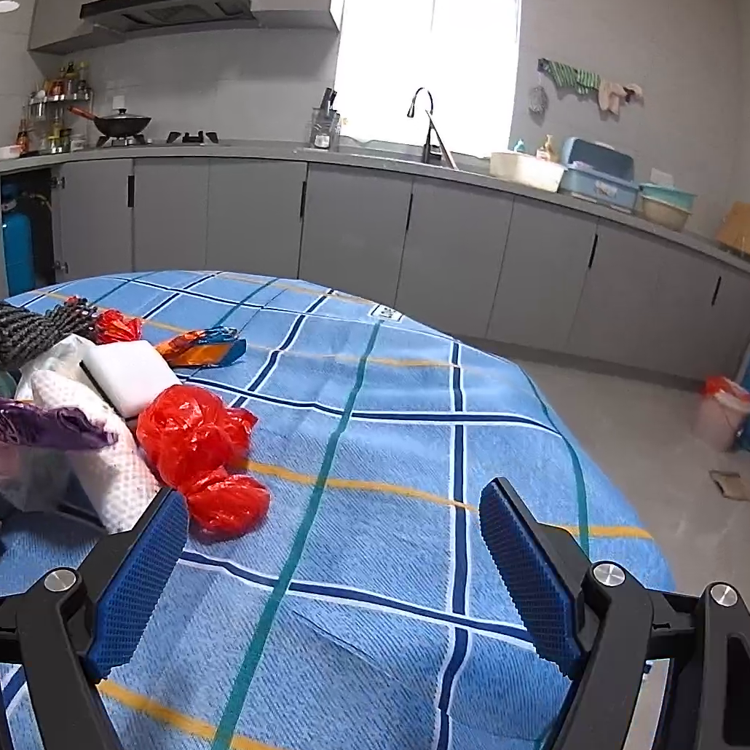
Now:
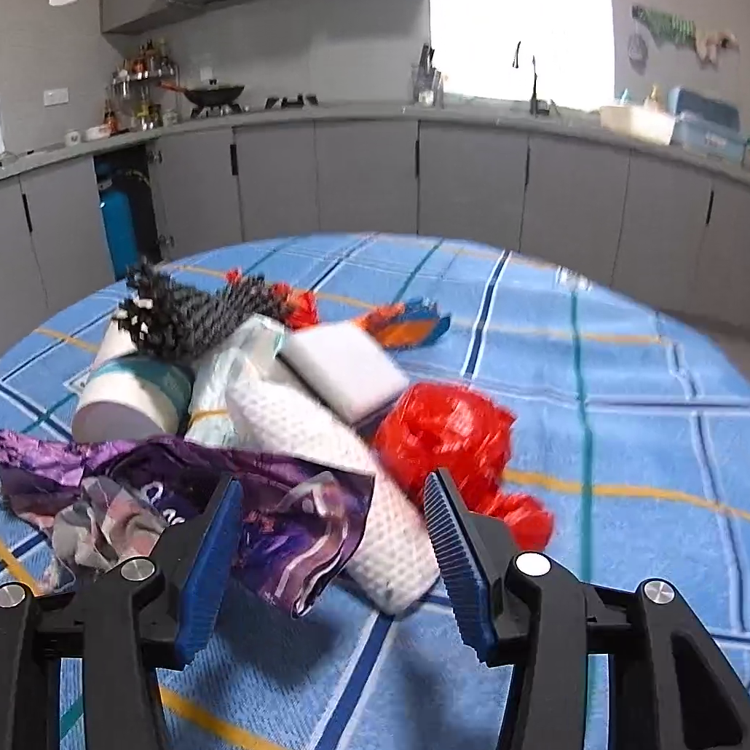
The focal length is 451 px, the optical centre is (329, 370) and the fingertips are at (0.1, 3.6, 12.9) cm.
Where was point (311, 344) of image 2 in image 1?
[102, 356]
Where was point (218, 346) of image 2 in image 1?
[37, 357]
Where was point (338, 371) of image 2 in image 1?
[118, 377]
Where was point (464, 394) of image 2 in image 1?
[202, 393]
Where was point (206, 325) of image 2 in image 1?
[24, 342]
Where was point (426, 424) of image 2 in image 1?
[165, 415]
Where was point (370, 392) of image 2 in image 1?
[144, 394]
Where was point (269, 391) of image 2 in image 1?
[62, 390]
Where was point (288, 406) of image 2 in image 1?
[72, 400]
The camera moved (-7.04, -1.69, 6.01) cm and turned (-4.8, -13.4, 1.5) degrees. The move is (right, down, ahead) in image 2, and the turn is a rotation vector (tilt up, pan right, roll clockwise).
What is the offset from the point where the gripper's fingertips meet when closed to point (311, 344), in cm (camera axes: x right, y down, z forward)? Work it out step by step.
Same point in image 1: (102, 356)
Lens distortion: too large to triangulate
Depth ≈ 22.7 cm
Right of the camera = (x - centre x) * depth / focal length = (311 - 329) * 22.7 / 451 = -0.9 cm
Down from the camera = (y - centre y) * depth / focal length = (344 - 370) * 22.7 / 451 = -1.3 cm
From the fingertips = (right, down, depth) - fingertips = (-0.9, -1.3, 22.7) - (0.1, 3.6, 12.9) = (-1.0, -4.9, 9.8) cm
Would the fingertips close on that exact spot? no
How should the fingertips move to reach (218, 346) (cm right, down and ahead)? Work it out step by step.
Same point in image 1: (37, 357)
Lens distortion: too large to triangulate
Depth ≈ 23.3 cm
Right of the camera ≈ -5.9 cm
Down from the camera ≈ -1.2 cm
From the fingertips = (right, down, depth) - fingertips = (-5.9, -1.2, 23.3) - (0.1, 3.6, 12.9) = (-6.0, -4.8, 10.4) cm
Would the fingertips close on that exact spot? no
